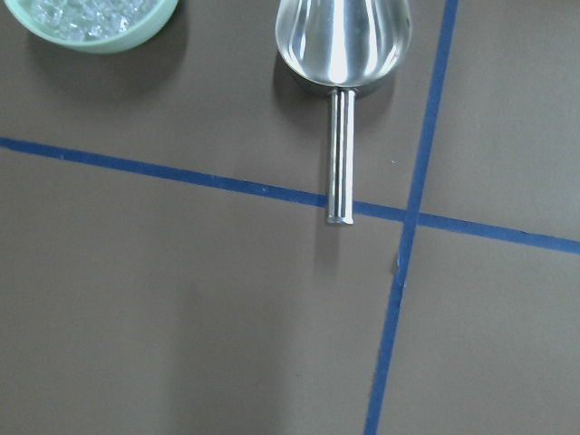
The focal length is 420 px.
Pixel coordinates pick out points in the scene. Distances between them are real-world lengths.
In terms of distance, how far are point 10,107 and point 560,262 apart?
46.3 centimetres

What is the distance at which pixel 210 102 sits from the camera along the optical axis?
1.123ft

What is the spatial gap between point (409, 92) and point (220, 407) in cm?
29.1

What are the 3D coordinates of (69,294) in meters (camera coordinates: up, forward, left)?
(-0.063, 0.341, 0.181)

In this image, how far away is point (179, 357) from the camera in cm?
33.4

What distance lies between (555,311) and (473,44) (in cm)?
21.9

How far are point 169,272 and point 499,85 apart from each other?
0.303 meters

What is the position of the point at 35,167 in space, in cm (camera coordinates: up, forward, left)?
(4.1, 34.7, 21.2)

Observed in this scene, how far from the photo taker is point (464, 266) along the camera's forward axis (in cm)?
32.7

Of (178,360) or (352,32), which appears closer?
(352,32)

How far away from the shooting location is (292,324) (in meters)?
0.331

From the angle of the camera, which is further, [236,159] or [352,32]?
[236,159]

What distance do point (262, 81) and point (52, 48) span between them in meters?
0.180

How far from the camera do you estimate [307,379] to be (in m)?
0.329

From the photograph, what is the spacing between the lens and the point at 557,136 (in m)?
0.328

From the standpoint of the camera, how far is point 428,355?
1.067 feet

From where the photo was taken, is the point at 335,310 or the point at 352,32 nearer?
the point at 352,32

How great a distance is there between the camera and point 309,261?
0.333 metres

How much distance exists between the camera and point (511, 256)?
1.070 ft

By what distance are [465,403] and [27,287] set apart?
0.361 metres

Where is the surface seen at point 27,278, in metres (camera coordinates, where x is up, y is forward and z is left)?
(-0.051, 0.343, 0.216)
